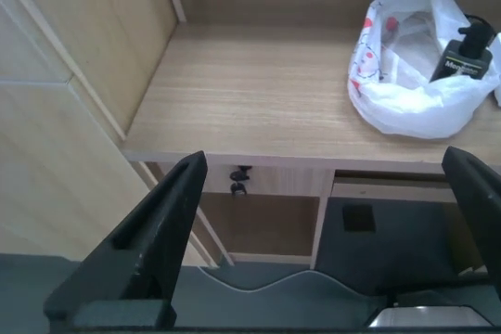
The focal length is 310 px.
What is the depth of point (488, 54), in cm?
42.6
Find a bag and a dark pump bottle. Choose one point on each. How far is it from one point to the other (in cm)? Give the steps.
Bag: pixel (413, 107), depth ~ 41.8 cm
Dark pump bottle: pixel (467, 57), depth ~ 42.1 cm
Offset in the image plane ~ 10.3 cm
Depth offset = 42.1 - 41.8 = 0.3 cm
Total distance = sqrt(offset in the image plane**2 + depth offset**2) = sqrt(10.3**2 + 0.3**2) = 10.3 cm
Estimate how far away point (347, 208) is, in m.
1.20
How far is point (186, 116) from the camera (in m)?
0.48
